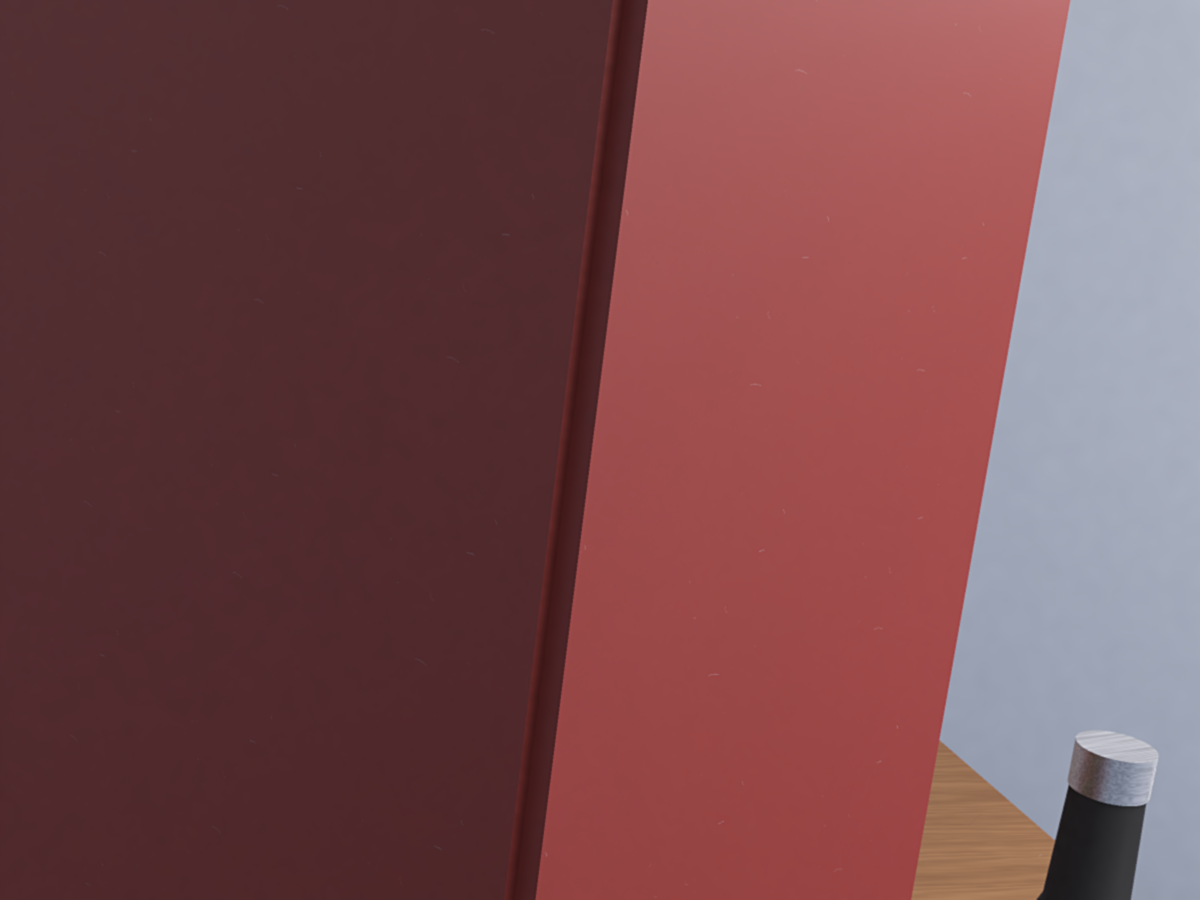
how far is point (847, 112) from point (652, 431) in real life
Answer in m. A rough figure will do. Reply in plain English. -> The Euclidean distance from point (652, 431) to point (847, 112) measures 0.09 m.
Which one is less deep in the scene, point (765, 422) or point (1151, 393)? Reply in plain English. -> Of point (765, 422) and point (1151, 393), the shallower in depth is point (765, 422).
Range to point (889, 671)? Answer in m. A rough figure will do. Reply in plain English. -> From the lens, point (889, 671) is about 0.49 m away.
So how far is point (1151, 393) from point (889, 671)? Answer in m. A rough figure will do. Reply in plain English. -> A straight line from point (1151, 393) to point (889, 671) would be 2.75 m long.
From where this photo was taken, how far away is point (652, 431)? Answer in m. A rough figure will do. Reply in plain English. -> The distance from the camera to point (652, 431) comes out to 0.39 m.
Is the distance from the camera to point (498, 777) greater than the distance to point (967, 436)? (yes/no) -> no
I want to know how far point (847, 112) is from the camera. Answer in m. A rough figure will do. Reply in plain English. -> The depth of point (847, 112) is 0.41 m.
